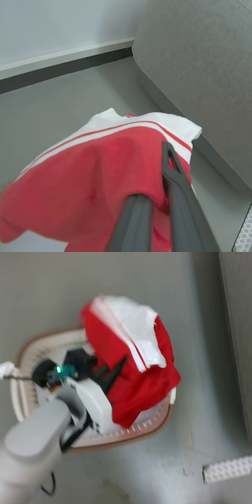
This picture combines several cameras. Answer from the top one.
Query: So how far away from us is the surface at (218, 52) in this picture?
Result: Roughly 0.272 m.
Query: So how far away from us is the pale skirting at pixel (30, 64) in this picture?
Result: Roughly 0.421 m.
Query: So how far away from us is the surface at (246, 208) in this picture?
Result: Roughly 0.416 m.
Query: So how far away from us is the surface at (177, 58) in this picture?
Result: Roughly 0.338 m.
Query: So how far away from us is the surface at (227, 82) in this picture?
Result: Roughly 0.278 m.
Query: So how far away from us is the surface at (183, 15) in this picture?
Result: Roughly 0.298 m.
